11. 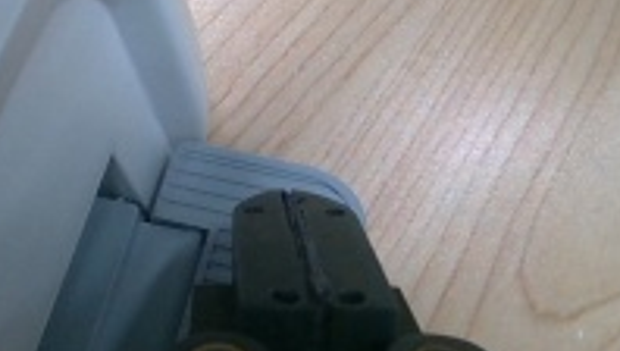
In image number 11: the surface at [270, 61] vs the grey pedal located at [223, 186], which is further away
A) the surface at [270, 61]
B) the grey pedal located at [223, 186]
A
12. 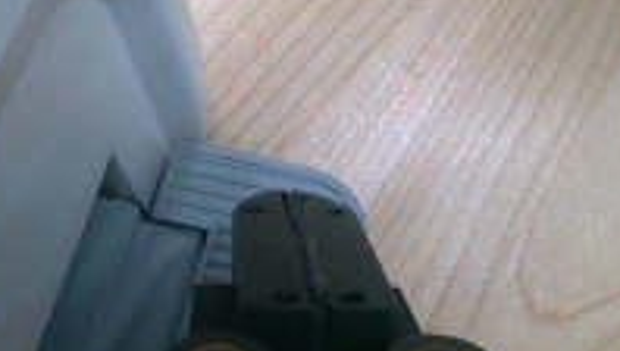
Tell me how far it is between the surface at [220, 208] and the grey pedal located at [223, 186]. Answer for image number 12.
0.5 cm
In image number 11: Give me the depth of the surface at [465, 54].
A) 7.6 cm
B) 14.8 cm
B
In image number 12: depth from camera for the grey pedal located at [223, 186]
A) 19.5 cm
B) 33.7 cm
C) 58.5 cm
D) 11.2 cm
D
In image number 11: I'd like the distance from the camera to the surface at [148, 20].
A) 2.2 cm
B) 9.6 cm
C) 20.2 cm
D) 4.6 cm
B
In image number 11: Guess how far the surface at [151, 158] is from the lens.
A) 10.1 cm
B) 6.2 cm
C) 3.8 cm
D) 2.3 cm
A
